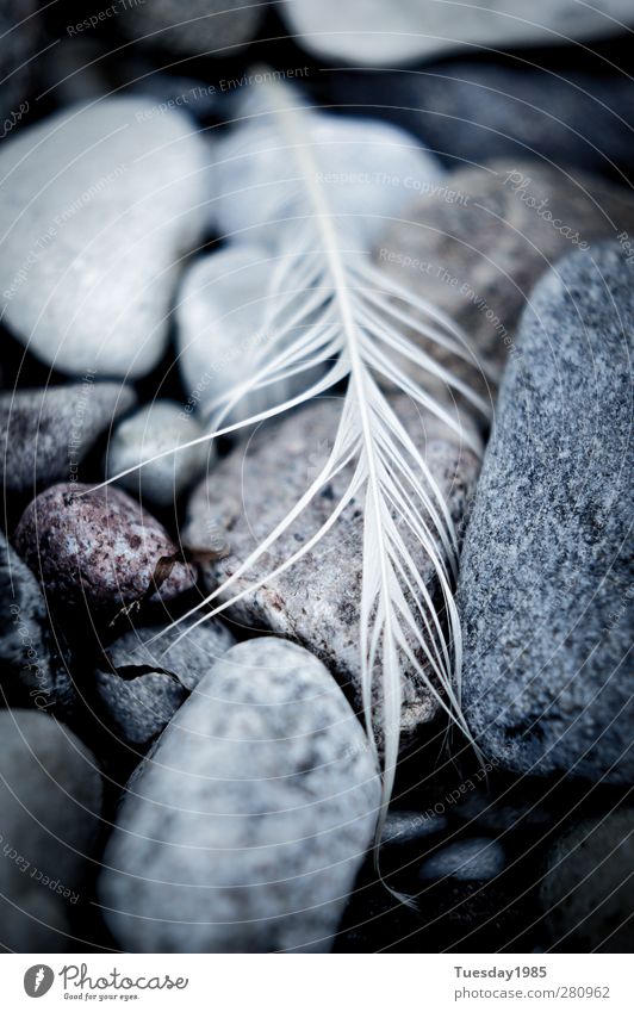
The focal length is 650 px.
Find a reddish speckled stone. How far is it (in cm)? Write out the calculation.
Pixel: (95, 548)
Endpoints: (19, 522), (193, 579)
Apparent size = sqrt((193 - 19)^2 + (579 - 522)^2) = 183 px
Real size ≈ 2.5 cm
Depth = focal length * real size / apparent size = 650 * 2.5 / 183 = 8.9 cm
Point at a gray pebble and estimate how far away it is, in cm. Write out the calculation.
Pixel: (339, 552)
Endpoints: (293, 414), (379, 726)
Apparent size = sqrt((379 - 293)^2 + (726 - 414)^2) = 324 px
Real size ≈ 4.7 cm
Depth = focal length * real size / apparent size = 650 * 4.7 / 324 = 9.4 cm
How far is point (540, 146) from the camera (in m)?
0.12
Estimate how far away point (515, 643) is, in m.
0.09
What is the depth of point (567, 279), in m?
0.10
